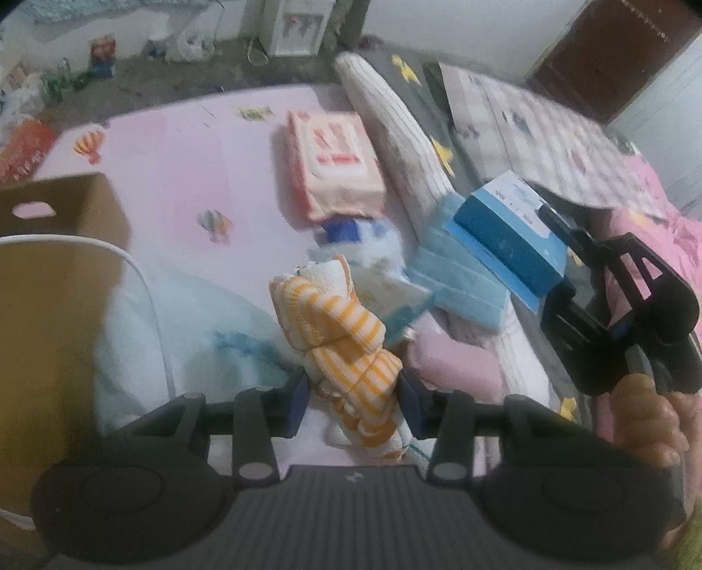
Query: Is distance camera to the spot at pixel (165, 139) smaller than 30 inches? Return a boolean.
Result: true
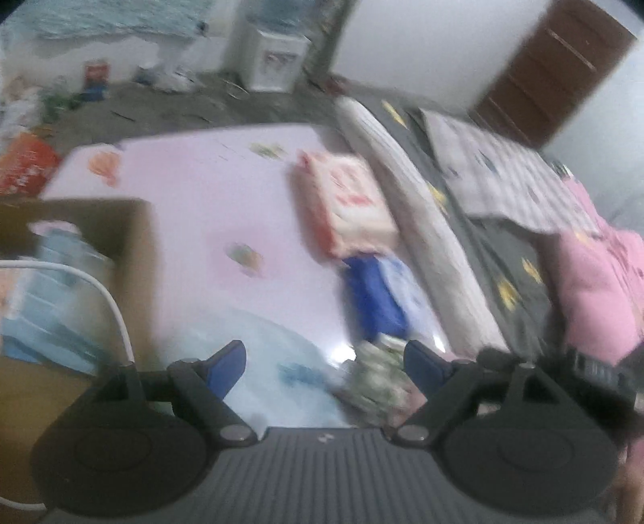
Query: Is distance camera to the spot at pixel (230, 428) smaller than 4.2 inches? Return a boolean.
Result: true
